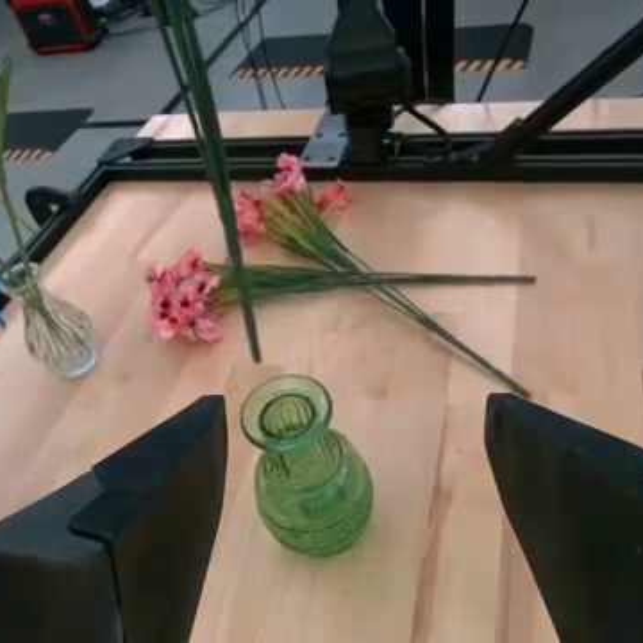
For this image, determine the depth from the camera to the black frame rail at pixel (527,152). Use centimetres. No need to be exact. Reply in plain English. The distance from the camera to the black frame rail at pixel (527,152) is 66 cm.
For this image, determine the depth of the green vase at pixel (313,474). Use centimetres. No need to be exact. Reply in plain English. The distance from the camera to the green vase at pixel (313,474) is 33 cm.
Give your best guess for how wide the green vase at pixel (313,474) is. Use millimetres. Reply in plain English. The real width of the green vase at pixel (313,474) is roughly 65 mm.
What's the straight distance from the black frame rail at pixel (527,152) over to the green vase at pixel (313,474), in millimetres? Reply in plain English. The distance separating the black frame rail at pixel (527,152) and the green vase at pixel (313,474) is roughly 502 mm.
